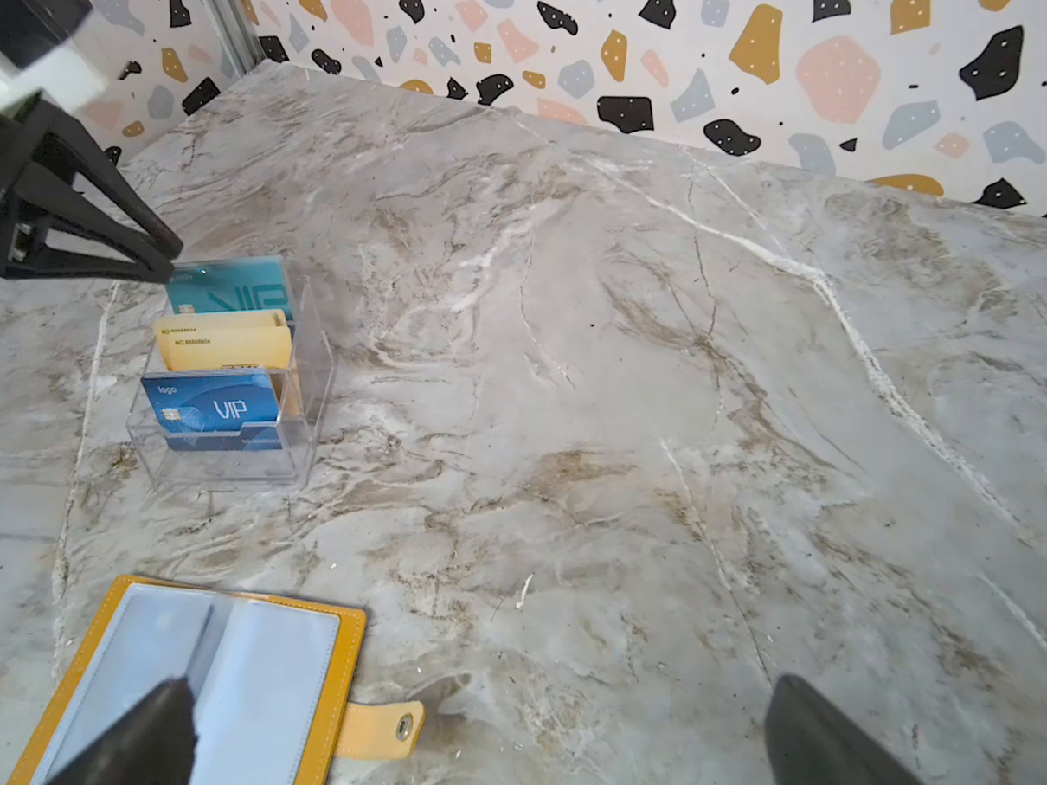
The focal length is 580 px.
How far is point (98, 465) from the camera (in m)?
0.40
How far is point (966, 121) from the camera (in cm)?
41.5
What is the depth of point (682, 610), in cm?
29.2
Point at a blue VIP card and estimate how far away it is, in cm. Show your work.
Location: (214, 286)
Edge pixels: (168, 289), (287, 289)
Apparent size = 287 − 168 = 119 px
Real size ≈ 8.3 cm
Distance from the camera = focal length × real size ÷ apparent size = 580 × 8.3 ÷ 119 = 40.5 cm
